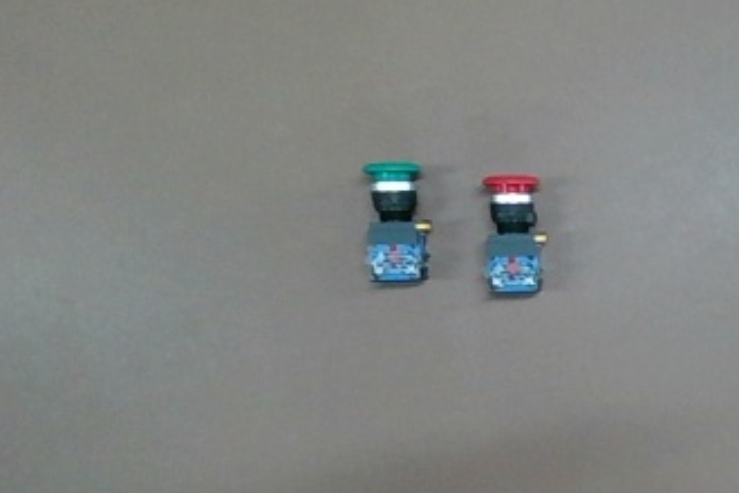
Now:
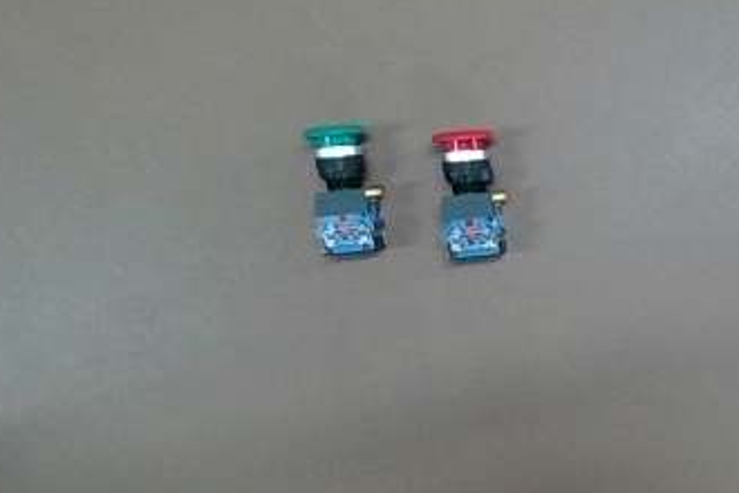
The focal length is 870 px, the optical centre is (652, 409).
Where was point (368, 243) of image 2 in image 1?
[414, 272]
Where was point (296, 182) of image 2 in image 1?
[351, 212]
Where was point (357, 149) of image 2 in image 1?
[410, 185]
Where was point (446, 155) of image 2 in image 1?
[495, 197]
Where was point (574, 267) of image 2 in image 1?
[604, 308]
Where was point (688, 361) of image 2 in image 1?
[704, 403]
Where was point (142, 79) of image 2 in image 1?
[213, 108]
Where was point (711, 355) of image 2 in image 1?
[726, 398]
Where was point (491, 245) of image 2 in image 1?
[530, 282]
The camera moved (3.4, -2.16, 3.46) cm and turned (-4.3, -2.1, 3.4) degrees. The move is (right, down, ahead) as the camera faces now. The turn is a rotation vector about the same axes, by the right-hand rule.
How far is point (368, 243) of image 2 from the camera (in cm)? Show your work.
Same point in image 1: (414, 272)
Lens distortion: small
Without the rotation = (414, 272) rotated by (4.3, 2.1, -3.4) degrees = (435, 219)
Parallax in x = 435 − 368 = 67 px
Pixels from centre = 435 − 652 = -217 px
Depth = (focal length × move right − pixels from centre × move ahead) ÷ parallax = (870 × 3.4 − (-217) × 3.46) ÷ 67 = (2958 − (-750.82)) ÷ 67 = 3708.82 ÷ 67 = 55.4 cm
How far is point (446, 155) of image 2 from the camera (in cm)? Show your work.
Same point in image 1: (495, 197)
Lens distortion: small
Without the rotation = (495, 197) rotated by (4.3, 2.1, -3.4) degrees = (510, 137)
Parallax in x = 510 − 446 = 64 px
Pixels from centre = 510 − 652 = -142 px
Depth = (focal length × move right − pixels from centre × move ahead) ÷ parallax = (870 × 3.4 − (-142) × 3.46) ÷ 64 = (2958 − (-491.32)) ÷ 64 = 3449.32 ÷ 64 = 53.9 cm
